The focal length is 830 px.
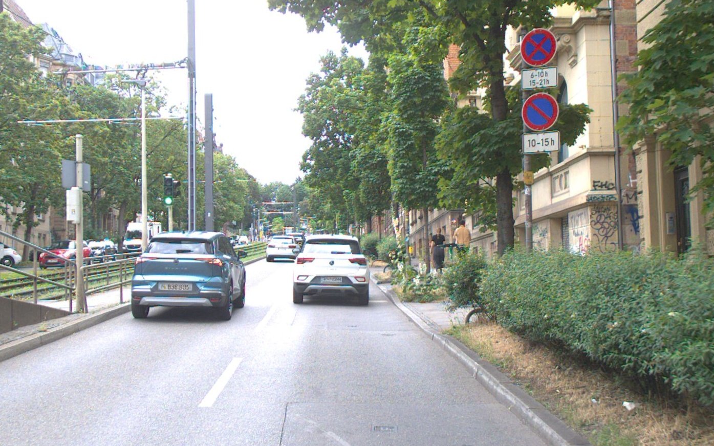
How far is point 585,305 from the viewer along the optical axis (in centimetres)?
600

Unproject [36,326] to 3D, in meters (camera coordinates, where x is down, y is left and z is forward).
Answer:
(1.46, 4.76, 12.17)

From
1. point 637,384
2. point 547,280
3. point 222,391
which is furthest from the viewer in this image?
point 222,391

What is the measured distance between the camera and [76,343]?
11.7m

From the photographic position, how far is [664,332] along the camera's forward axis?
16.4 ft

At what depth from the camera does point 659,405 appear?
19.5ft

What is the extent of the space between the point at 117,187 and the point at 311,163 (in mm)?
20375

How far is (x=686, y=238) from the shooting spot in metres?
13.2

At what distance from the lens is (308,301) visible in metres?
19.9

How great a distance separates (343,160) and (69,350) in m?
32.8

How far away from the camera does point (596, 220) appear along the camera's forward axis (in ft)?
55.7

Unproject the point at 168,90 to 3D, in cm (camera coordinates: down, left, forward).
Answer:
(-1087, 1623, 7117)

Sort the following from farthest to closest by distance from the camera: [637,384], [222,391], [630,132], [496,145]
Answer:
[496,145] → [222,391] → [637,384] → [630,132]

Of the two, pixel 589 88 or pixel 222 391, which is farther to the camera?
pixel 589 88

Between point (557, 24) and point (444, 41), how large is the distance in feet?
7.69

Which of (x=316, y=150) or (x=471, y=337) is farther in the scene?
(x=316, y=150)

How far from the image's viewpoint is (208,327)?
13908 millimetres

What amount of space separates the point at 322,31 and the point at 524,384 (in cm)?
631

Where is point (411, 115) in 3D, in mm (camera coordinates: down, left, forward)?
(-2550, -1347, 20670)

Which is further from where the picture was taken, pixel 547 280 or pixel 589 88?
pixel 589 88

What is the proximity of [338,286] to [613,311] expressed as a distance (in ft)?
41.5

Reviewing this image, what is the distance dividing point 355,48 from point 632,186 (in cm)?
792

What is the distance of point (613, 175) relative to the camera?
17106 millimetres
